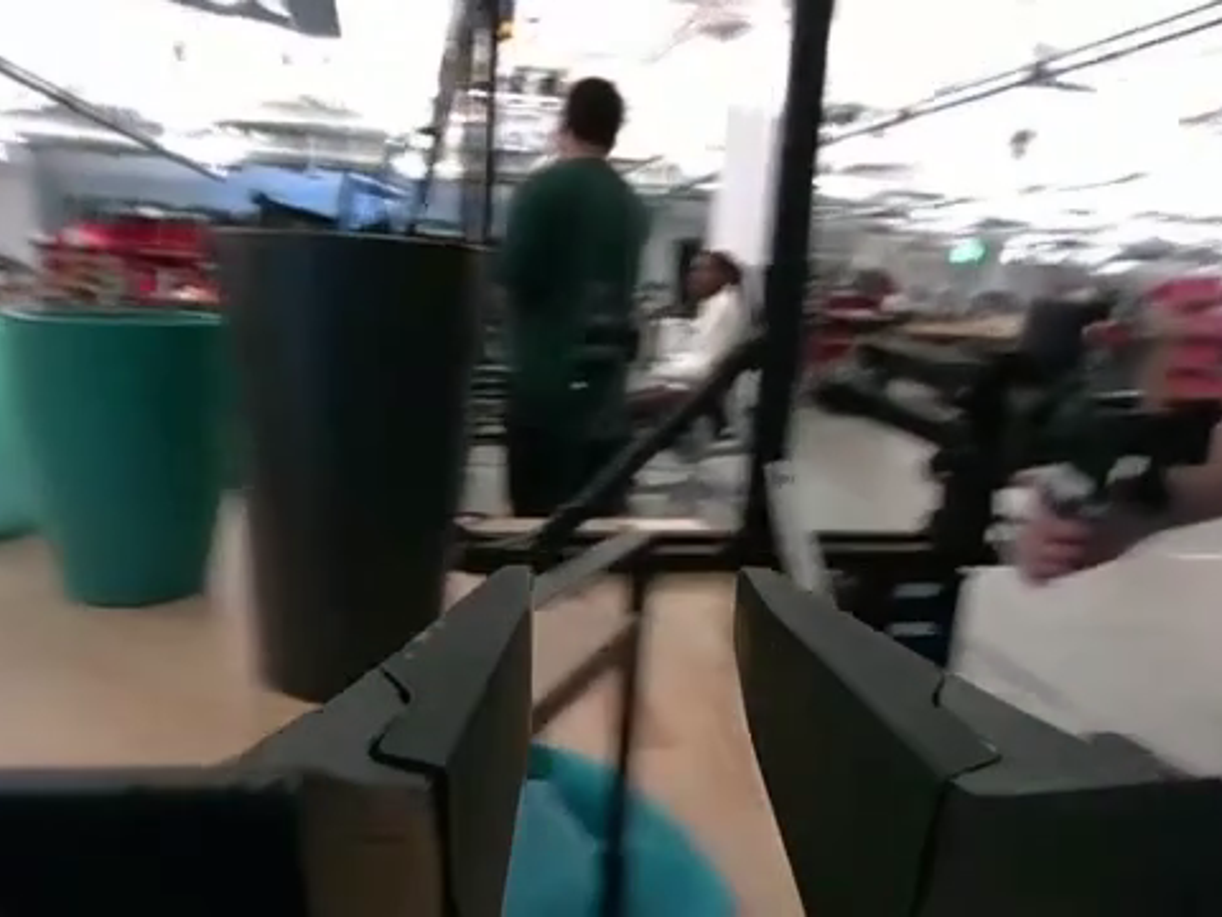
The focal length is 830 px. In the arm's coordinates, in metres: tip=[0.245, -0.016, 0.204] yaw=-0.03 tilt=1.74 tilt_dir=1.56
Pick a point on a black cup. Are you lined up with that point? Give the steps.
Black cup: pixel (352, 447)
Going straight down, the gripper lands: below the image
Offset right in the image ~ -0.069 m
Offset up in the image ~ 0.108 m
Image right, in the arm's axes = (cos(yaw), sin(yaw)) = (cos(-0.03), sin(-0.03)) = (1.000, -0.030)
Image up, in the arm's axes = (-sin(yaw), cos(yaw)) = (0.030, 1.000)
Move = offset right * image right + offset up * image up = -0.069 * (1.000, -0.030) + 0.108 * (0.030, 1.000) = (-0.066, 0.110) m
Target = tip + move = (0.245, -0.016) + (-0.066, 0.110) = (0.179, 0.094) m
Length of the move = sqrt((-0.066)**2 + 0.110**2) = 0.128 m
Lined up (within 0.02 m)? 0.128 >= 0.02, so no
